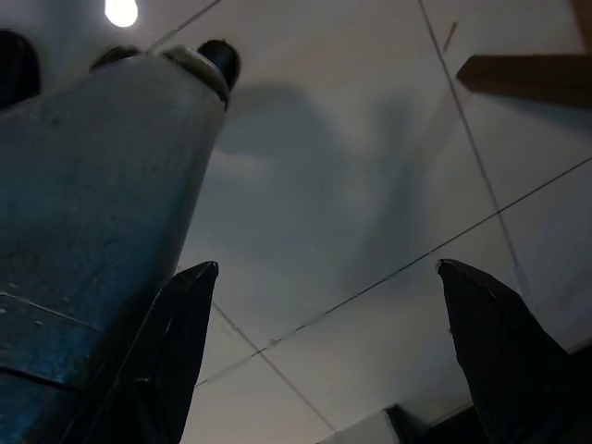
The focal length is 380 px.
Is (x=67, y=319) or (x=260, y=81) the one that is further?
(x=260, y=81)

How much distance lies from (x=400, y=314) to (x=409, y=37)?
0.56 m

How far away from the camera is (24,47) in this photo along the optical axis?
0.52 m

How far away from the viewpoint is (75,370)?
75 millimetres

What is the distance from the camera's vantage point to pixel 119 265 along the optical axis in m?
0.10

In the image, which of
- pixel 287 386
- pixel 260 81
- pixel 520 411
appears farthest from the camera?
pixel 287 386

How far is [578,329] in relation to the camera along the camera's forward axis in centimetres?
94.6

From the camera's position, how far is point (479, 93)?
0.66m

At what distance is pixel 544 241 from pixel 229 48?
0.79 m

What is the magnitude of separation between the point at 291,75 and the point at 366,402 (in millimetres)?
763

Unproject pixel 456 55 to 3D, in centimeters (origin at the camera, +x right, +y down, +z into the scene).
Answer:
(27.5, -27.5, 63.4)

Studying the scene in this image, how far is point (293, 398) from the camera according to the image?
85.9 centimetres

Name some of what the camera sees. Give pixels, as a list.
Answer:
- floor [370, 213]

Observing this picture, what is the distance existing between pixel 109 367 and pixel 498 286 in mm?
86

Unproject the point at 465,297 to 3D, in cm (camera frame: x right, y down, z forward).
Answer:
(4.4, 2.1, 9.6)

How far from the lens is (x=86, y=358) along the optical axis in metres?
0.08

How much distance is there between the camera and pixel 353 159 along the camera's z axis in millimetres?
669

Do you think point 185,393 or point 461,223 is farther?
point 461,223
